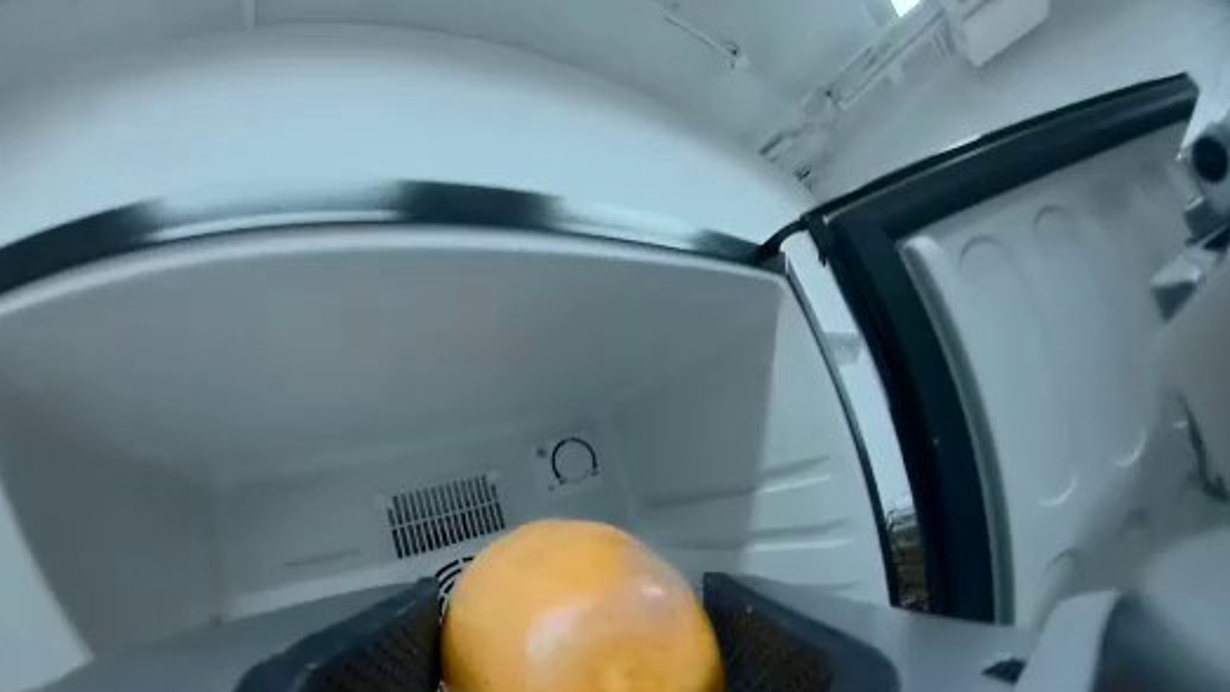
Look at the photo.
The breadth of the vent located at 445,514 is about 5.1 cm.
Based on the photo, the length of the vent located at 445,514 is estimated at 8.7 cm.
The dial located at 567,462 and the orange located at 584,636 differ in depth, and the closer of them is the orange.
